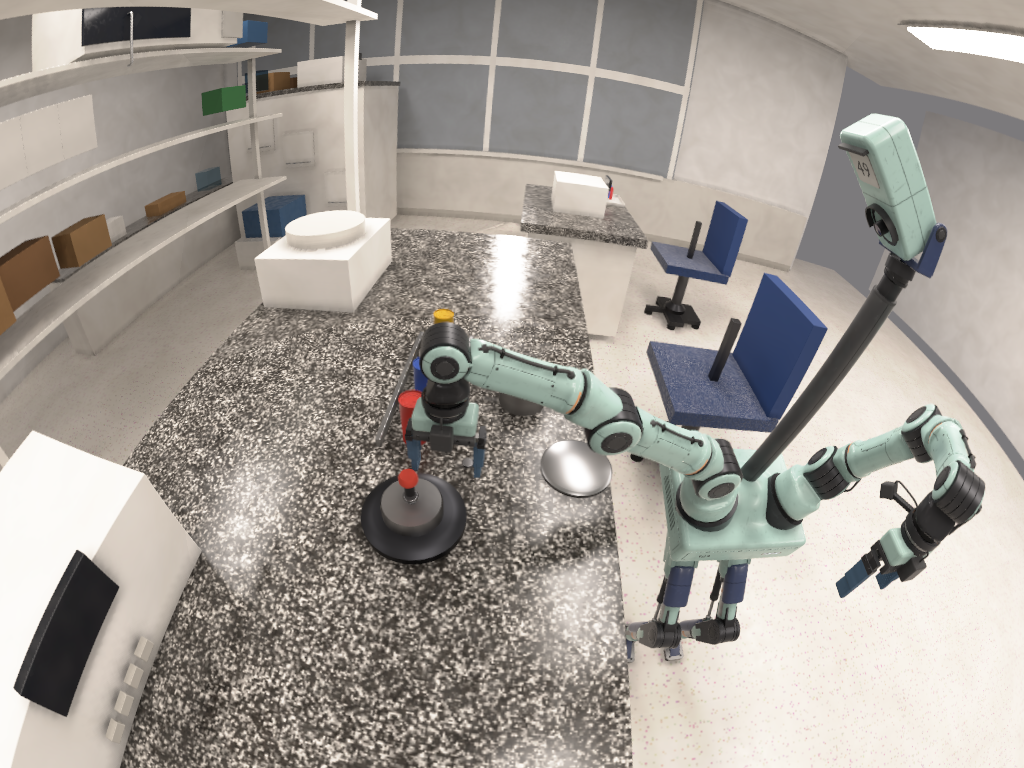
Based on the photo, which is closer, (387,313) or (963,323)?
(387,313)

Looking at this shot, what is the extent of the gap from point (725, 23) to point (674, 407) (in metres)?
4.918

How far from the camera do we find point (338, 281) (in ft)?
3.959

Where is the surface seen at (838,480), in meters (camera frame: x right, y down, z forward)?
(0.761, 0.225, 0.787)

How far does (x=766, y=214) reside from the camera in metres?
4.647

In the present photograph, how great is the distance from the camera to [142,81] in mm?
2542

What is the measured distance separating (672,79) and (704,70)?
1.515ft

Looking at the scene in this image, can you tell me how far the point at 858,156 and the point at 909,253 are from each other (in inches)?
6.56

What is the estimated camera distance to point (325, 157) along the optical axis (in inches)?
137.92

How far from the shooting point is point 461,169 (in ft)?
15.304

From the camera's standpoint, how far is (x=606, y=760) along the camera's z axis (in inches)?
16.79

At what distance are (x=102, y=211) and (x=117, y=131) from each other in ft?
2.817

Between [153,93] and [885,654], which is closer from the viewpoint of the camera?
[885,654]

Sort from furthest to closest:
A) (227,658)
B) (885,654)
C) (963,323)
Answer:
(963,323), (885,654), (227,658)

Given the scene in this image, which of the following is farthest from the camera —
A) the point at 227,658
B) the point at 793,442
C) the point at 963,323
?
the point at 963,323

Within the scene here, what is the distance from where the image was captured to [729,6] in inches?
124.10

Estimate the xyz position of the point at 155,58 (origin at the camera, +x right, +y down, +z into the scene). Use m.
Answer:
(-1.929, -1.761, 1.266)

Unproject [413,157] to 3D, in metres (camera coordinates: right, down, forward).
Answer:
(-1.177, -2.708, 4.579)

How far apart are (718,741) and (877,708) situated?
2.833 feet

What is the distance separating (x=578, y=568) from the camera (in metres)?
0.684

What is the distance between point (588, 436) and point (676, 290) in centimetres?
301.4

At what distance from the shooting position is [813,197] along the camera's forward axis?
4468mm
